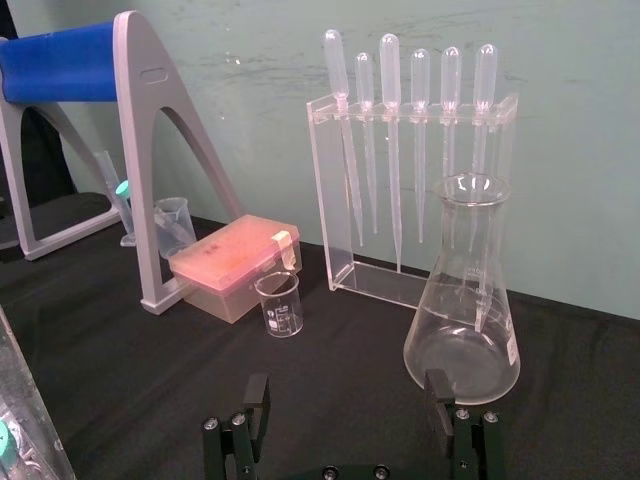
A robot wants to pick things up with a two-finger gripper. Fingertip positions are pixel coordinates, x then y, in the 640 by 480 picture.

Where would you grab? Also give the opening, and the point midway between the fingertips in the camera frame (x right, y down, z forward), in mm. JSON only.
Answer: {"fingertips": [[250, 316], [313, 301]], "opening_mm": 59, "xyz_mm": [-39, 58, 367]}

